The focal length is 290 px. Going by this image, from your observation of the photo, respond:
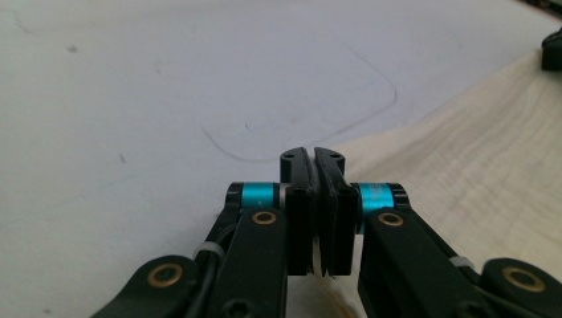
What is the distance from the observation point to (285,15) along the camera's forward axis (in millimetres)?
264

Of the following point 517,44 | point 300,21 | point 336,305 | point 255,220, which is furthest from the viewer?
point 517,44

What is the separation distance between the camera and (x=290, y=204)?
79 mm

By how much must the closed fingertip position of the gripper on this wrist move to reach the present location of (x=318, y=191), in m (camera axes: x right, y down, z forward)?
(0.002, 0.003, -0.024)

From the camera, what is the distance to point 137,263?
0.111m

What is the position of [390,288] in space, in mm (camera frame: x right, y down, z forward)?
(23, 28, 61)

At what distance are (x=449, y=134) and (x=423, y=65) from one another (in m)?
0.084

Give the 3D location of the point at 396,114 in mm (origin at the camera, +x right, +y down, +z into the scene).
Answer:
(79, -30, 196)

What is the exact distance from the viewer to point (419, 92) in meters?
0.217

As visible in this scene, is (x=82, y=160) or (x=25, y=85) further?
(x=25, y=85)

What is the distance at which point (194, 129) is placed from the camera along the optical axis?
6.25 inches

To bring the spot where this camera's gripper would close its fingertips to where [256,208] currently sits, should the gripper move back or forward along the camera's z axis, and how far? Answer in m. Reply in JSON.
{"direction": "back", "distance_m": 0.038}

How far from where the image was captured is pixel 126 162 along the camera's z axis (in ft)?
0.455

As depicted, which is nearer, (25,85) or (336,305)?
(336,305)

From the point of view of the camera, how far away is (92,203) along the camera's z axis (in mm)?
123

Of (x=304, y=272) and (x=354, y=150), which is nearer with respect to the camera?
(x=304, y=272)

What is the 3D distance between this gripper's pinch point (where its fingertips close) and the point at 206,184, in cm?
5.2

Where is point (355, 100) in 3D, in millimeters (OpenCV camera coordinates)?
(51, -41, 198)

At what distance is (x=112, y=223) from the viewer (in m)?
0.119

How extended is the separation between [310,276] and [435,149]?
12.7cm

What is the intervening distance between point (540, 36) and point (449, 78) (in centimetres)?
20.0

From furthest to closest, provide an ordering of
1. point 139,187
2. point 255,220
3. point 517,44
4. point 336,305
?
point 517,44 → point 139,187 → point 336,305 → point 255,220

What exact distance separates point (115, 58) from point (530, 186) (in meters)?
0.272

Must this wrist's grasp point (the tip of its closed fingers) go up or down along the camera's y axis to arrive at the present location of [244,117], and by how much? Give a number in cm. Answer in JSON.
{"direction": "up", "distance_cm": 3.2}

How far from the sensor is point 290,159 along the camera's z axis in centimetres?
9.7

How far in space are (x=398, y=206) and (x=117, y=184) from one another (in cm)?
11.9

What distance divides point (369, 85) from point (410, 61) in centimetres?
6.3
